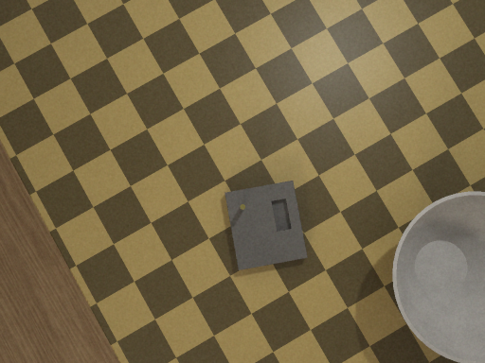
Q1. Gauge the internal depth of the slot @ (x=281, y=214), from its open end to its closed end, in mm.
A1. 8 millimetres

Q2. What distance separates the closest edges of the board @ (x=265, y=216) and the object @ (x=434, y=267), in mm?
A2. 93 millimetres

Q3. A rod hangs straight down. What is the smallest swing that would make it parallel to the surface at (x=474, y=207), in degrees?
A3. 30°

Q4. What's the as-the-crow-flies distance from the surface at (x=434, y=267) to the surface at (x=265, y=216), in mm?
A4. 205 millimetres

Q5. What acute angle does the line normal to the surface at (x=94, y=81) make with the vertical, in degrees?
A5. 0°

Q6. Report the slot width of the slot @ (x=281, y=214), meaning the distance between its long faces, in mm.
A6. 17 millimetres

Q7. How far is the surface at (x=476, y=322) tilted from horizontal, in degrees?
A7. 56°

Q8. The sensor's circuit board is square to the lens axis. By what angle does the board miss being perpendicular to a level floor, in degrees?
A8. 86°

